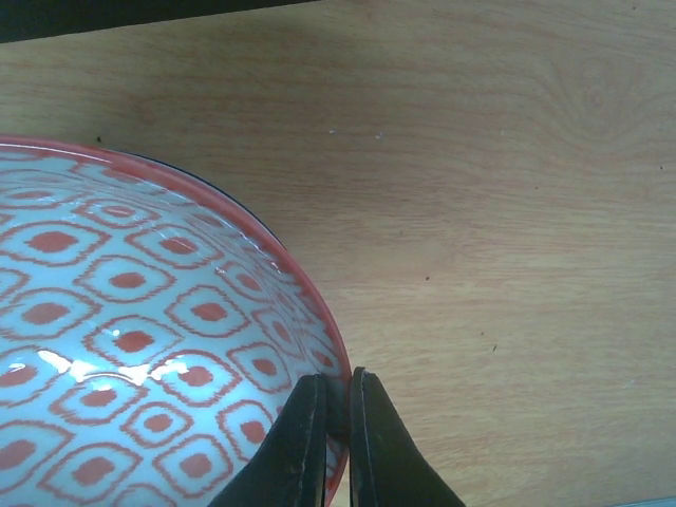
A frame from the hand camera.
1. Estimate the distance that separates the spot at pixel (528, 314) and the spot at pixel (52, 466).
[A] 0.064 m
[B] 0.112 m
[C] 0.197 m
[C]
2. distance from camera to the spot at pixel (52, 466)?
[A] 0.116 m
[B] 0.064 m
[A]
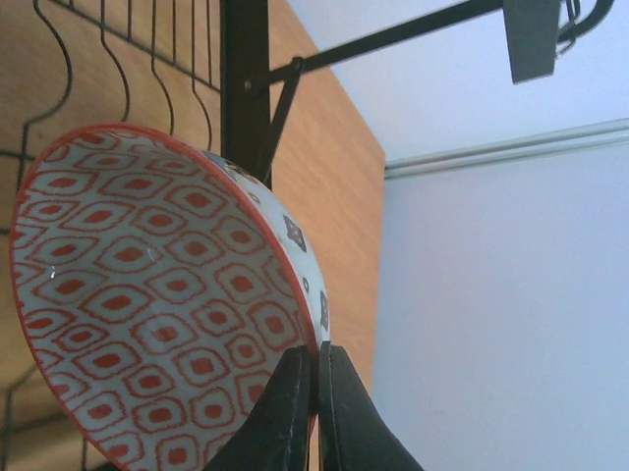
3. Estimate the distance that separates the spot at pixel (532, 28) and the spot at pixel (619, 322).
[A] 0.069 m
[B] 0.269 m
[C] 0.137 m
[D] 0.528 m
[D]
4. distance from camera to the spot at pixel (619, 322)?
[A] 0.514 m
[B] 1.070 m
[A]
